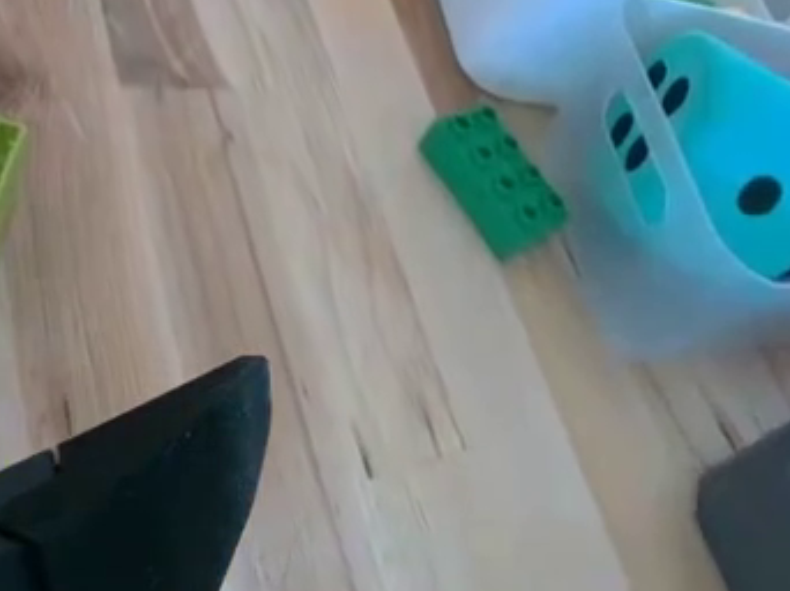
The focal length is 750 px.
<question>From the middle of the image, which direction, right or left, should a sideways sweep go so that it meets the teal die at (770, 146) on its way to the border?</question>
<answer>right</answer>
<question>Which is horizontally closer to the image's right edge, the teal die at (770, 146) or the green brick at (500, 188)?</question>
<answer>the teal die</answer>
